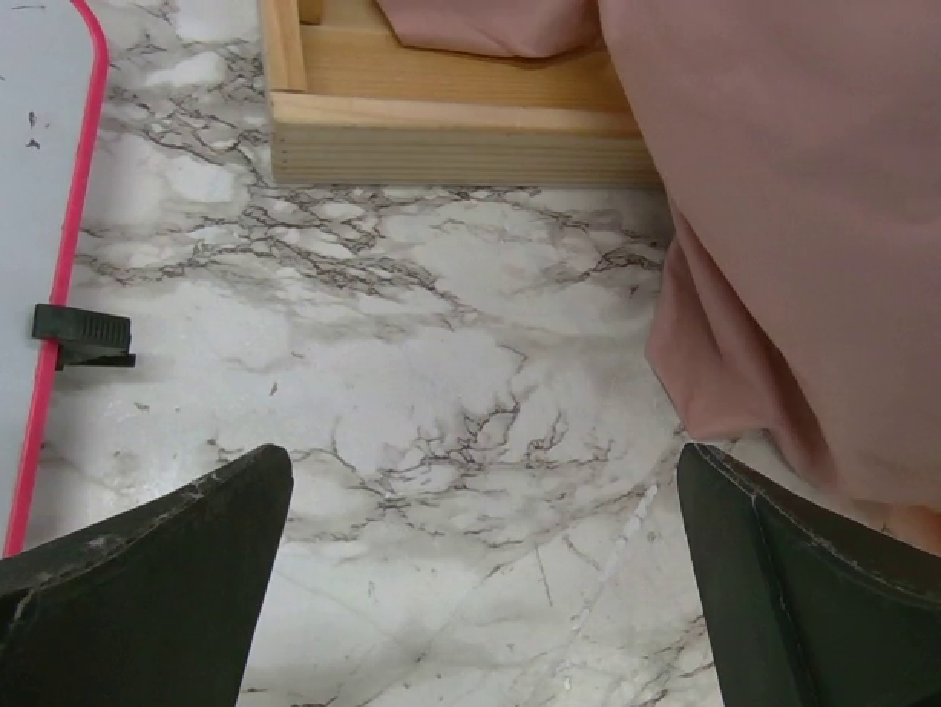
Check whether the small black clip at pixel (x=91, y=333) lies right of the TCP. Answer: No
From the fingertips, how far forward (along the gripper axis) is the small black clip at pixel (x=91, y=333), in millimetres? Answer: 91 mm in the pointing direction.
